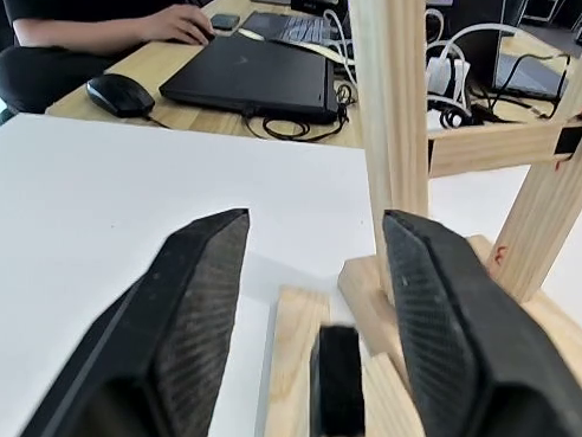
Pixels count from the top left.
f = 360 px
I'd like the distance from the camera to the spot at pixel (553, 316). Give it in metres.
Approx. 0.252 metres.
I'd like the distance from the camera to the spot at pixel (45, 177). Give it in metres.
Approx. 0.364 metres.
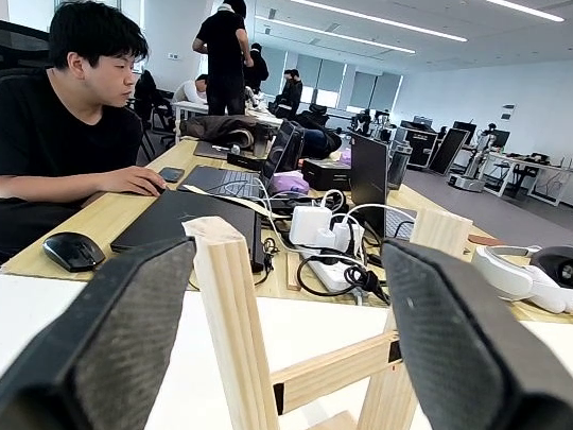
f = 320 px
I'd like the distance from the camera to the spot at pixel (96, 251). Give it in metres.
Approx. 0.507 metres.
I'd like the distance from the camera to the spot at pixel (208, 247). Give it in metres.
Approx. 0.107 metres.
